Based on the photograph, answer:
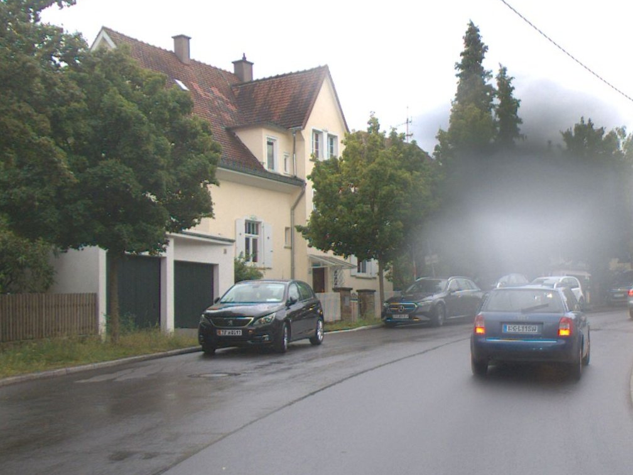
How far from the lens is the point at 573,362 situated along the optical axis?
580 inches

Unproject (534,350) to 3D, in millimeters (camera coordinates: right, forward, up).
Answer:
(3153, 14480, -1571)

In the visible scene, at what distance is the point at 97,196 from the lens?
19744 mm

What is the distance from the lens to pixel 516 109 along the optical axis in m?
52.6

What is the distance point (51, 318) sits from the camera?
2482cm

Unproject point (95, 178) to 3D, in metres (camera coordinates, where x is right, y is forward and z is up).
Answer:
(-4.05, 19.29, 1.03)

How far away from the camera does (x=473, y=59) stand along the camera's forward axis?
51.8 metres

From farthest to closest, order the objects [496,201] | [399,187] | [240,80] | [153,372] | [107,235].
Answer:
[240,80]
[496,201]
[399,187]
[107,235]
[153,372]

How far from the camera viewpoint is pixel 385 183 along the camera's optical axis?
33.7m

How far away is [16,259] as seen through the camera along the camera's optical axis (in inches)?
1005

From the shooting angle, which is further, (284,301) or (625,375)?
(284,301)

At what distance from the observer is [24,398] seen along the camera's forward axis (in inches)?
543

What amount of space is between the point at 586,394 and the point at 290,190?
27.7 metres

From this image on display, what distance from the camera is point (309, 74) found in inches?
1671

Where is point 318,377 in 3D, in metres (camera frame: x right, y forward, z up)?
(0.03, 15.60, -2.04)

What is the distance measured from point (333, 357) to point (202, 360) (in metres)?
2.61

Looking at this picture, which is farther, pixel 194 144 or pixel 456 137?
pixel 456 137

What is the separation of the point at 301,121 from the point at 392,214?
902 centimetres

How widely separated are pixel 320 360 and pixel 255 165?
2078 centimetres

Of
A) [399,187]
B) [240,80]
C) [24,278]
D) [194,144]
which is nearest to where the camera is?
[194,144]

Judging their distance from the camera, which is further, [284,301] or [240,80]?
[240,80]

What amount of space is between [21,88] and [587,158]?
37.9 meters

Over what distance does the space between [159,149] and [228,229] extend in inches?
690
